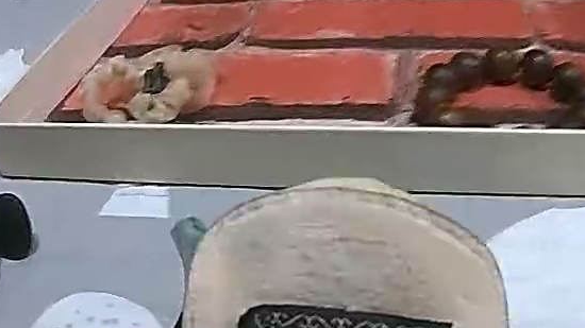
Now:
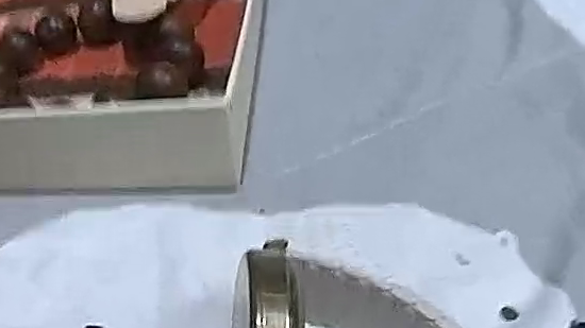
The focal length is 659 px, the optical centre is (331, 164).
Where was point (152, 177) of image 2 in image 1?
out of view
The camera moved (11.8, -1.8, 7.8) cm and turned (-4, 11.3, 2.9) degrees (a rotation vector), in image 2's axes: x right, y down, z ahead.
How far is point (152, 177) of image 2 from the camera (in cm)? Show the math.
Match in image 1: out of view, so can't triangulate
Depth ≈ 19.9 cm
